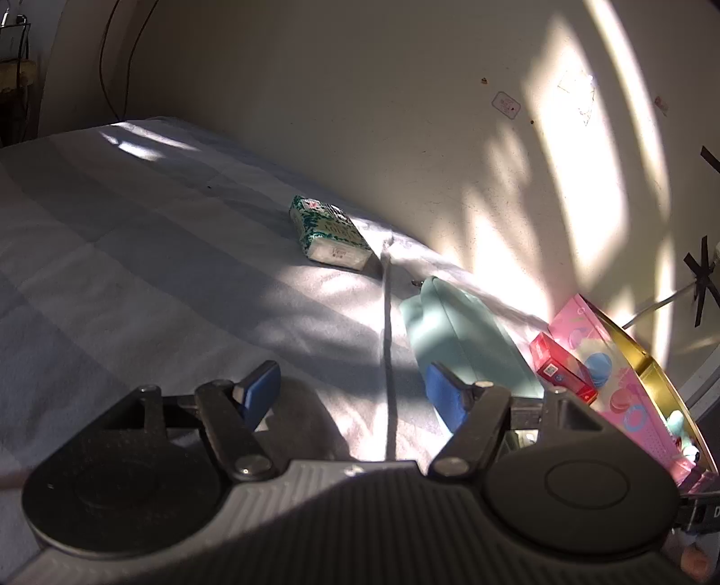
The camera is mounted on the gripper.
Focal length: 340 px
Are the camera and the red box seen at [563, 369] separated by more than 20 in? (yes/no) no
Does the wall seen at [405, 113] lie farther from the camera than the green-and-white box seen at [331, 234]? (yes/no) yes
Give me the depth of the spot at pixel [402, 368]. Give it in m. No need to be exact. Approximately 0.22 m.
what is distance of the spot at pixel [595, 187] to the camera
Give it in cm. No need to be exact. Its depth is about 36 cm.
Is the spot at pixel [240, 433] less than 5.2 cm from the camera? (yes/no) no
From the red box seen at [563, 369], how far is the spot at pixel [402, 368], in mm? Just about 203 mm.
